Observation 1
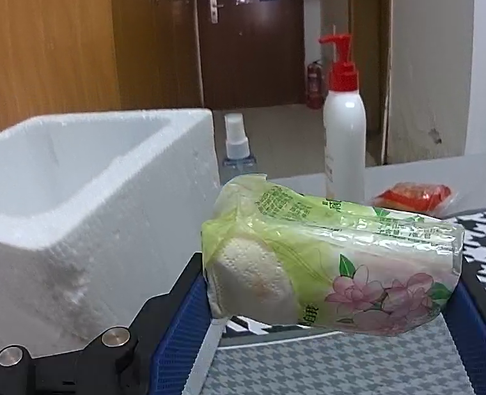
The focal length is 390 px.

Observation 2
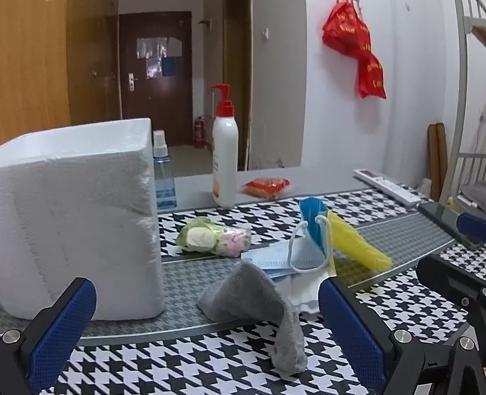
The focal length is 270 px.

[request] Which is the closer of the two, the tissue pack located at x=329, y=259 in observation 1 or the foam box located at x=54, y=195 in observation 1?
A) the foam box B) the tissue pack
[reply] B) the tissue pack
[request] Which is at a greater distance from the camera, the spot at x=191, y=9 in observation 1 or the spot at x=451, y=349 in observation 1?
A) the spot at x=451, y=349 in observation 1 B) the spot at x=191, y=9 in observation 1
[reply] B) the spot at x=191, y=9 in observation 1
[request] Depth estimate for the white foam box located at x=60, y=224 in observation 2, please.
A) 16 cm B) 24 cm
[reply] A) 16 cm
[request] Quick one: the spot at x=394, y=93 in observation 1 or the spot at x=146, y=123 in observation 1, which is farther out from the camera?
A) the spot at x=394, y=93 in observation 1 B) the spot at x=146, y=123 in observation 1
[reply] A) the spot at x=394, y=93 in observation 1
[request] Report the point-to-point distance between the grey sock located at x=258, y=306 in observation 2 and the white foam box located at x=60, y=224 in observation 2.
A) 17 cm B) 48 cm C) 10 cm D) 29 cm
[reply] A) 17 cm
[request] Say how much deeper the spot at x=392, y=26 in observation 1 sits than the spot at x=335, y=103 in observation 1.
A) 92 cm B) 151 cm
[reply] B) 151 cm
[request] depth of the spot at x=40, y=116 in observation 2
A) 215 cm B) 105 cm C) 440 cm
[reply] B) 105 cm
